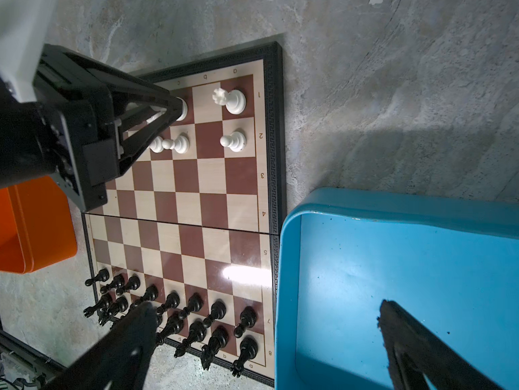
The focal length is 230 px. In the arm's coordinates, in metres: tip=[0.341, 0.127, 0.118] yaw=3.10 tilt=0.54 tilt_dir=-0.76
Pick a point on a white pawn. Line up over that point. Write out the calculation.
White pawn: at (233, 98)
Spot straight below the gripper: (316, 233)
Offset right in the picture ≈ -0.065 m
Offset up in the picture ≈ 0.104 m
Picture right, in the arm's axes = (cos(yaw), sin(yaw)) = (cos(3.10), sin(3.10)) = (-0.999, 0.042)
Picture up, in the arm's axes = (-sin(yaw), cos(yaw)) = (-0.042, -0.999)
Move = offset right × picture right + offset up × picture up = -0.065 × (-0.999, 0.042) + 0.104 × (-0.042, -0.999) = (0.061, -0.107) m
New position = tip + move = (0.341, 0.127) + (0.061, -0.107) = (0.402, 0.020) m
Distance to move = √(0.061² + (-0.107)²) = 0.123 m
Lined up to begin with (within 0.02 m)? 0.123 ≥ 0.02, so no
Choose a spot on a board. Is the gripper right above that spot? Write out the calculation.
Board: at (184, 228)
Spot straight below the gripper: (316, 233)
Offset right in the picture ≈ -0.135 m
Offset up in the picture ≈ -0.010 m (as if seen from straight overhead; perspective puts the point's pixel above the landing spot)
Picture right, in the arm's axes = (cos(yaw), sin(yaw)) = (cos(3.10), sin(3.10)) = (-0.999, 0.042)
Picture up, in the arm's axes = (-sin(yaw), cos(yaw)) = (-0.042, -0.999)
Move = offset right × picture right + offset up × picture up = -0.135 × (-0.999, 0.042) + (-0.010) × (-0.042, -0.999) = (0.135, 0.004) m
New position = tip + move = (0.341, 0.127) + (0.135, 0.004) = (0.476, 0.131) m
Distance to move = √(0.135² + 0.004²) = 0.135 m
Lined up (within 0.02 m)? 0.135 ≥ 0.02, so no
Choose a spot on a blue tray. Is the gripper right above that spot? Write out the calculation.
Blue tray: at (478, 265)
Spot straight below the gripper: (316, 233)
Offset right in the picture ≈ 0.107 m
Offset up in the picture ≈ -0.008 m
Picture right, in the arm's axes = (cos(yaw), sin(yaw)) = (cos(3.10), sin(3.10)) = (-0.999, 0.042)
Picture up, in the arm's axes = (-sin(yaw), cos(yaw)) = (-0.042, -0.999)
Move = offset right × picture right + offset up × picture up = 0.107 × (-0.999, 0.042) + (-0.008) × (-0.042, -0.999) = (-0.107, 0.012) m
New position = tip + move = (0.341, 0.127) + (-0.107, 0.012) = (0.234, 0.139) m
Distance to move = √((-0.107)² + 0.012²) = 0.108 m
Lined up (within 0.02 m)? 0.108 ≥ 0.02, so no
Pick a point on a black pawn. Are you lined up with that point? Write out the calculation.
Black pawn: at (247, 317)
Spot straight below the gripper: (316, 233)
Offset right in the picture ≈ -0.059 m
Offset up in the picture ≈ -0.078 m
Picture right, in the arm's axes = (cos(yaw), sin(yaw)) = (cos(3.10), sin(3.10)) = (-0.999, 0.042)
Picture up, in the arm's axes = (-sin(yaw), cos(yaw)) = (-0.042, -0.999)
Move = offset right × picture right + offset up × picture up = -0.059 × (-0.999, 0.042) + (-0.078) × (-0.042, -0.999) = (0.062, 0.075) m
New position = tip + move = (0.341, 0.127) + (0.062, 0.075) = (0.403, 0.202) m
Distance to move = √(0.062² + 0.075²) = 0.097 m
Lined up (within 0.02 m)? 0.097 ≥ 0.02, so no
